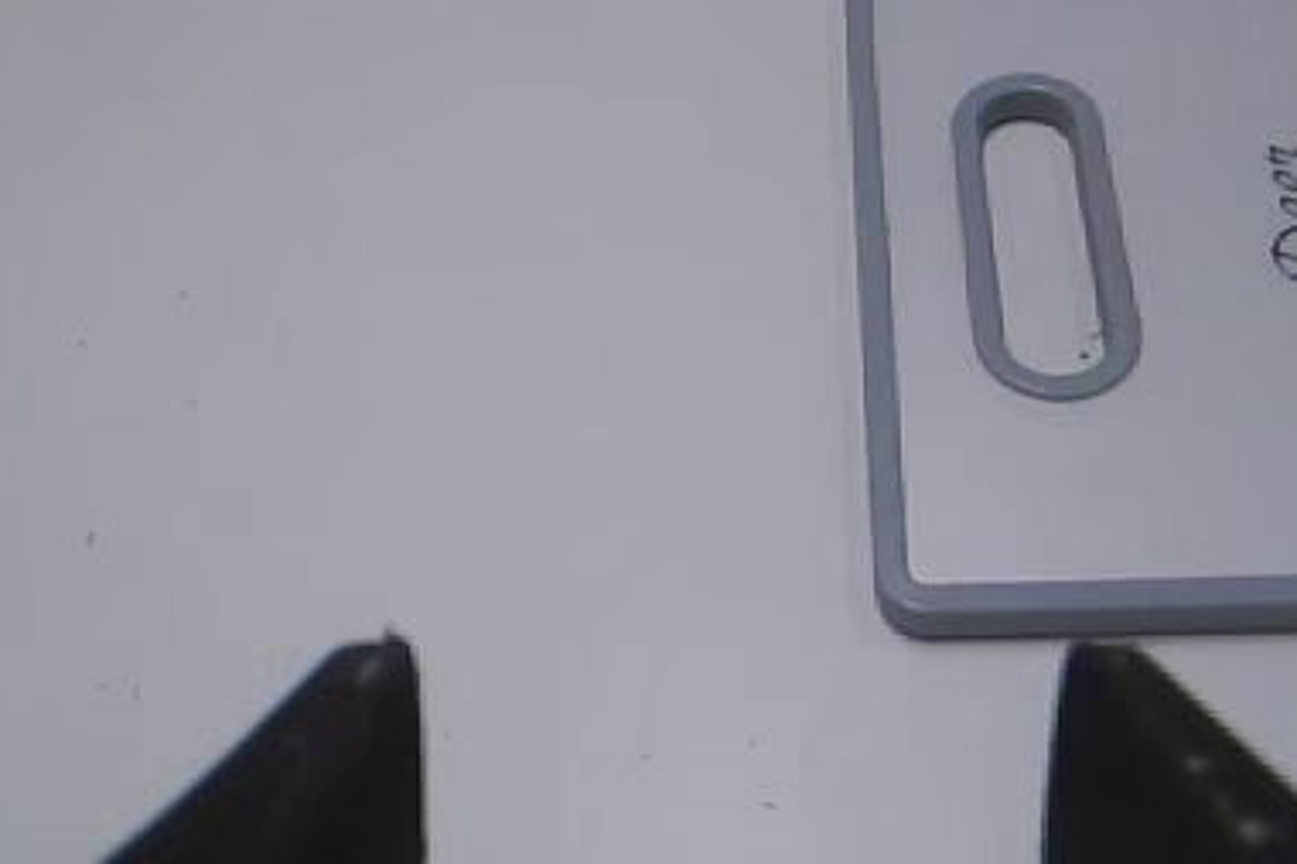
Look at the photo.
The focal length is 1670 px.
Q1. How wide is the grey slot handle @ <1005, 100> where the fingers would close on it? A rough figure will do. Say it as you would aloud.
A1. Four centimetres.

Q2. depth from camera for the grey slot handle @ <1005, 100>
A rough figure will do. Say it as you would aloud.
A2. Forty-seven centimetres.

